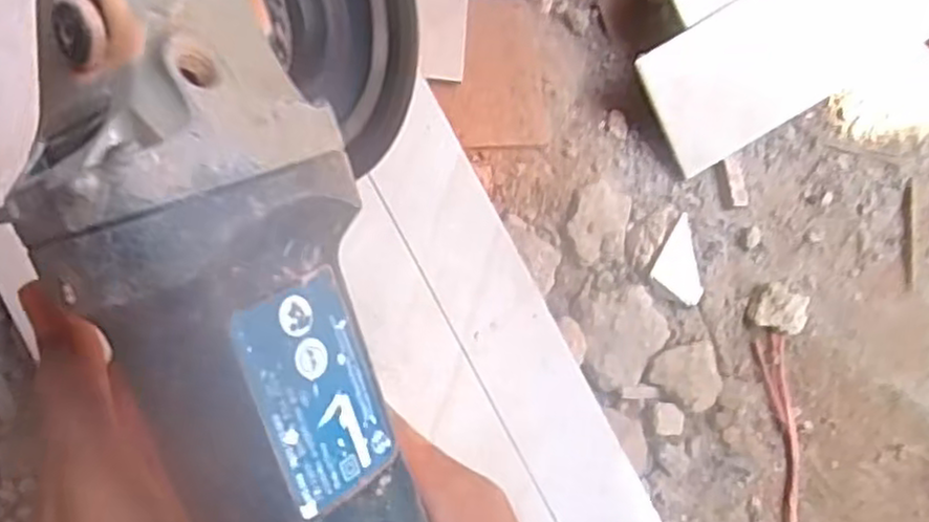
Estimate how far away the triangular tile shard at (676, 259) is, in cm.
55.5
